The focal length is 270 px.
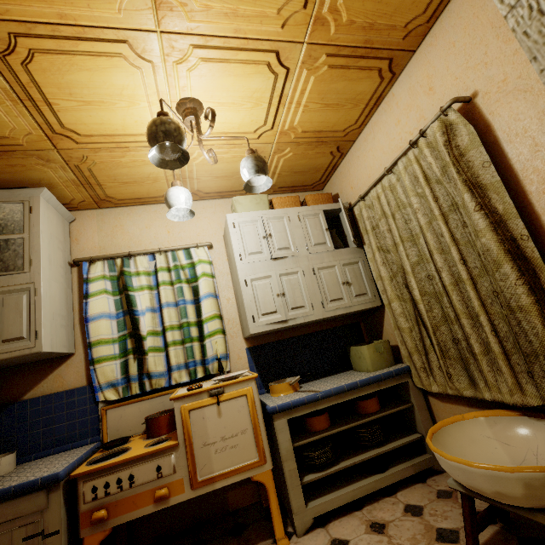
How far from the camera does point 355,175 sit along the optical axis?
9.01 ft

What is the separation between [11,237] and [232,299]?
180cm

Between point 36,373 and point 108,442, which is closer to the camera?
point 108,442

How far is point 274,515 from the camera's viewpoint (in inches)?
70.8

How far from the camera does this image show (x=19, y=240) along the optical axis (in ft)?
6.77

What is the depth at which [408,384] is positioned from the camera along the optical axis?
227 cm

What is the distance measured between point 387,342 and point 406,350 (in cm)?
20

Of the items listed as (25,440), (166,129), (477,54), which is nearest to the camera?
(166,129)

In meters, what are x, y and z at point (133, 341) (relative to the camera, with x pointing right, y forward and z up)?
(-1.26, 2.46, -0.62)

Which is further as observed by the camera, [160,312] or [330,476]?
[160,312]

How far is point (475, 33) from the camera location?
1513mm

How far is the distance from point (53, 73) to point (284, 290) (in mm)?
2048

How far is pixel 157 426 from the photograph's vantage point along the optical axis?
2.05 m

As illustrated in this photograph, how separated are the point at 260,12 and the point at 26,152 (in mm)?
1845

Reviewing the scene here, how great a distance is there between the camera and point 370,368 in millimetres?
2383

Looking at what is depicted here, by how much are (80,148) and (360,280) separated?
255 centimetres

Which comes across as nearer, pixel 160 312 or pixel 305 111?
pixel 305 111

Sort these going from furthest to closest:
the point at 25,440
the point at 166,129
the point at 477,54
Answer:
the point at 25,440 > the point at 477,54 > the point at 166,129

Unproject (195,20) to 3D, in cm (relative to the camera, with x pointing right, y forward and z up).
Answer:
(-40, 142, 131)

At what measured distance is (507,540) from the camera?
1.42 m

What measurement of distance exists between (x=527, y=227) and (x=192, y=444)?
2339 millimetres

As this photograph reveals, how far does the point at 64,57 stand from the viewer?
1448 mm

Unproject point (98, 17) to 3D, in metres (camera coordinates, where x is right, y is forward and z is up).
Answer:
(-0.85, 1.32, 1.24)
